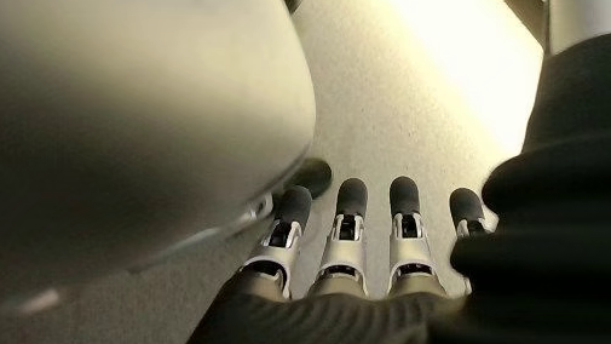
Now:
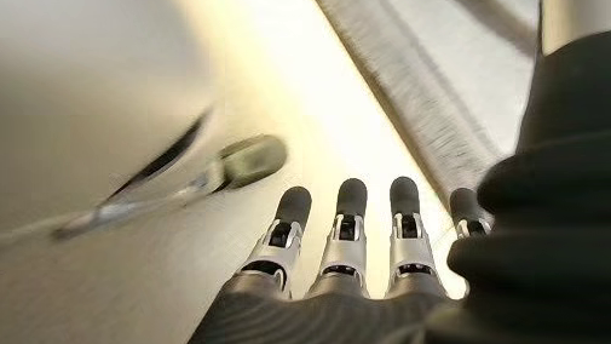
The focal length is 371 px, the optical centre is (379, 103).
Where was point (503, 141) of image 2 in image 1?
out of view
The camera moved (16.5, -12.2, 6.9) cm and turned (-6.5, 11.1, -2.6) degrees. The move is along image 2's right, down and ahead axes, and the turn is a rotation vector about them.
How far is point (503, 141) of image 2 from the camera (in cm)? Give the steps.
Same point in image 1: out of view, so can't triangulate
Depth by eye ~ 40.8 cm
